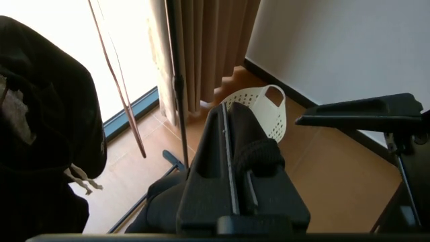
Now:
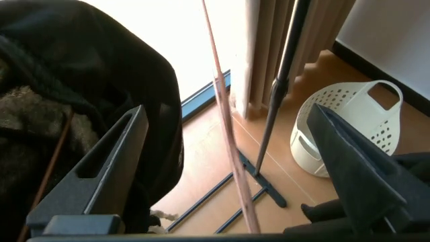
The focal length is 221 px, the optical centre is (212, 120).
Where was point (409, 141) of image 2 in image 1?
[302, 132]
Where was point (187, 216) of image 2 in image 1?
[124, 221]
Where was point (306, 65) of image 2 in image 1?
[223, 78]
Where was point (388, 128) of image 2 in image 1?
[280, 120]
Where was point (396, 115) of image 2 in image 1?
[283, 109]
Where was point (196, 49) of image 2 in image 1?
[123, 64]
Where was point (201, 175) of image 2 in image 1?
[136, 181]
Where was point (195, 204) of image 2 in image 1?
[132, 208]
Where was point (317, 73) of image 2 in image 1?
[234, 85]
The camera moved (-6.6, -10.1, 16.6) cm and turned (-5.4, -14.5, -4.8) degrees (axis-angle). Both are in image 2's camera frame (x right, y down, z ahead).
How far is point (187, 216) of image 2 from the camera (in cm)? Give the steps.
In image 1: (124, 221)
Lens distortion: small
Without the rotation = (124, 221) rotated by (5.4, 14.5, 4.8) degrees = (180, 186)
Shift in y = 186 - 216 = -30 px
Pixels from centre = 186 - 120 = 66 px
Depth = (focal length * move down - pixels from centre * move ahead) / shift = (221 * (-10.1) - 66 * 16.6) / (-30) = (-2232.1 - 1095.6) / (-30) = -3327.7 / (-30) = 110.9 cm
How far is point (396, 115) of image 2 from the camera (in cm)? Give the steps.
In image 1: (283, 109)
Lens distortion: small
Without the rotation = (283, 109) rotated by (5.4, 14.5, 4.8) degrees = (354, 95)
Shift in x = 354 - 396 = -42 px
Pixels from centre = 354 - 212 = 142 px
Depth = (focal length * move right - pixels from centre * move ahead) / shift = (221 * (-6.6) - 142 * 16.6) / (-42) = (-1458.6 - 2357.2) / (-42) = -3815.8 / (-42) = 90.9 cm
